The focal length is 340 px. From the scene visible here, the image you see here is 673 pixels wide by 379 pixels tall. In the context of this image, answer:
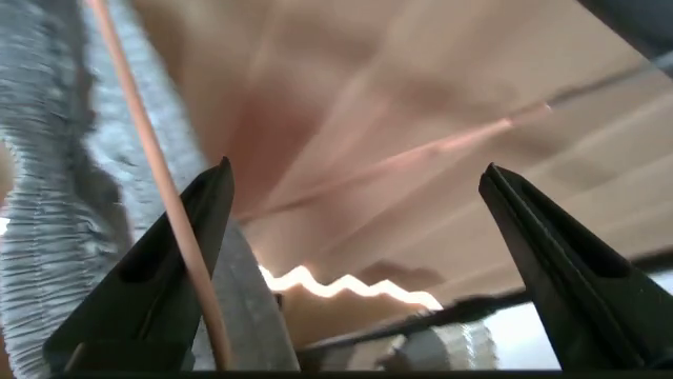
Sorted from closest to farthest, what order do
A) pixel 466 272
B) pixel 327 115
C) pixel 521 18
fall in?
pixel 521 18
pixel 327 115
pixel 466 272

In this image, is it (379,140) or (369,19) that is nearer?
(369,19)

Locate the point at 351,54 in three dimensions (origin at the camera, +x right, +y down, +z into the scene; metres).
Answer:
(0.017, -0.145, 0.362)

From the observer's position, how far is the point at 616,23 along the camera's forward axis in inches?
12.82

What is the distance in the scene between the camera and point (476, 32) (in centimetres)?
33.5

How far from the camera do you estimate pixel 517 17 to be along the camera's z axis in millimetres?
322

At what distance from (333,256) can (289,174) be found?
396 millimetres

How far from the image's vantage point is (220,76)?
0.393m

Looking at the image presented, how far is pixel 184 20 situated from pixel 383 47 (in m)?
0.203

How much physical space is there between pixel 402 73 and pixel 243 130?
0.750ft

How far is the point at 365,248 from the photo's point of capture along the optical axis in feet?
2.775

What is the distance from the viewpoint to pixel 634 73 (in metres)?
0.372

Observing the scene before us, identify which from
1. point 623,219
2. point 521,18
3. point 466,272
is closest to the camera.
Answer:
point 521,18

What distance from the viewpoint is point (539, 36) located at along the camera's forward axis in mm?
337

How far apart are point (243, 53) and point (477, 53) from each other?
249 mm

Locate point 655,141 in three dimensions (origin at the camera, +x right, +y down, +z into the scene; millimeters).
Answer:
(440, -67, 465)

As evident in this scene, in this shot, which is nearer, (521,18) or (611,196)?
(521,18)

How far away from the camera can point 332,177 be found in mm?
568

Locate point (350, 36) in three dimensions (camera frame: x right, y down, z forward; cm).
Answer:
(1.5, -15.6, 34.3)

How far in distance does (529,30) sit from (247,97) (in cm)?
31.5

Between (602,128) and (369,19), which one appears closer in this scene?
(369,19)

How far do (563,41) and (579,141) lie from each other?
0.191m

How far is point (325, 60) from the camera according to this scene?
37.0cm
